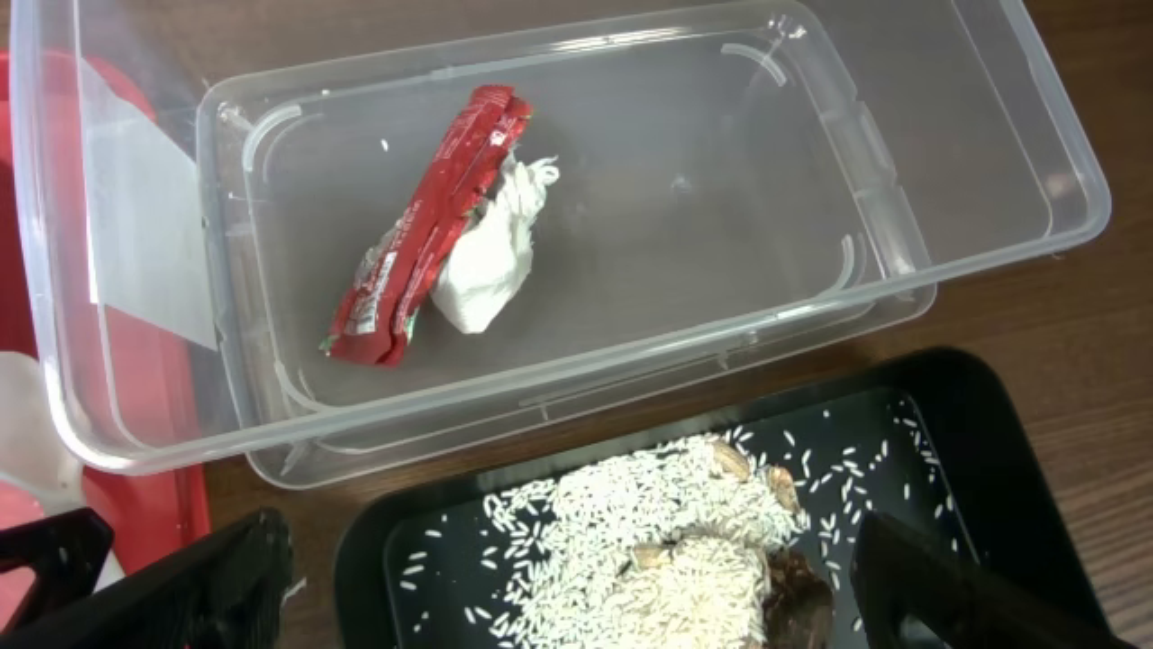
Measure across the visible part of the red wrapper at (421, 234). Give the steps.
Physical size ≈ 13.0 cm
Endpoints: (354, 361), (501, 86)
Apparent size = √((501 - 354)² + (361 - 86)²) = 312 px
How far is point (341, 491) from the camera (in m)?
0.229
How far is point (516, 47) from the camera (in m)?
0.291
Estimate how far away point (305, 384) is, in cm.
23.6
